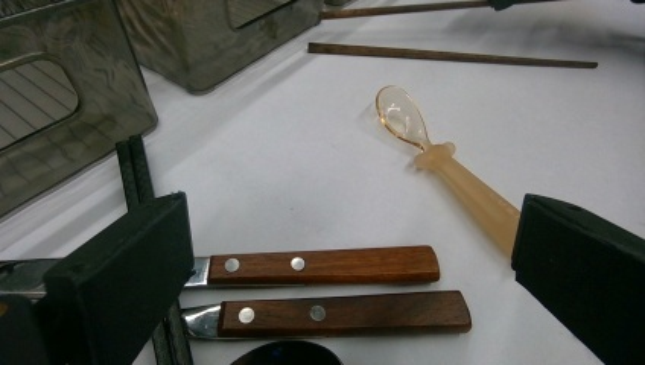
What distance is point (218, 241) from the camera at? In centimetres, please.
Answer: Roughly 15.3 cm
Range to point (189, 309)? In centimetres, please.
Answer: Roughly 12.7 cm
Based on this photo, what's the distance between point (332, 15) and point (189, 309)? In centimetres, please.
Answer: Roughly 26.6 cm
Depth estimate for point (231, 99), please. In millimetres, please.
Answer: Roughly 218 mm
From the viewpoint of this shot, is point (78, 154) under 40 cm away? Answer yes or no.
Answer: Yes
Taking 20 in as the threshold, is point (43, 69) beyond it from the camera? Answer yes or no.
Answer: No
